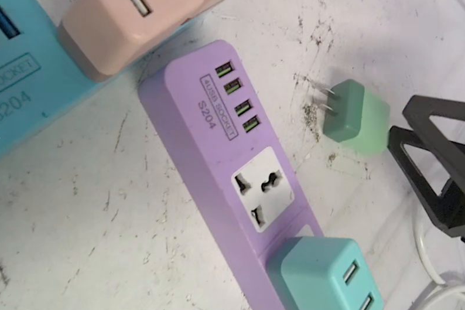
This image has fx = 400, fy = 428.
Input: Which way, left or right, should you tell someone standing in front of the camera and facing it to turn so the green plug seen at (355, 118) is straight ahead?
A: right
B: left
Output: B
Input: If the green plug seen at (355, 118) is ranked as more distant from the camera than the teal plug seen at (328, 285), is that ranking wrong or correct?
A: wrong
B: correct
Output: B
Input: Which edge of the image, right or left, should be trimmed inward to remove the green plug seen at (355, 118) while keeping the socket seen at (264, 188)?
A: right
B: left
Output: A
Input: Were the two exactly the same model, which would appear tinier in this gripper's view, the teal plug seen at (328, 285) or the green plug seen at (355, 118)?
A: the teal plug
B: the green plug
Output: B
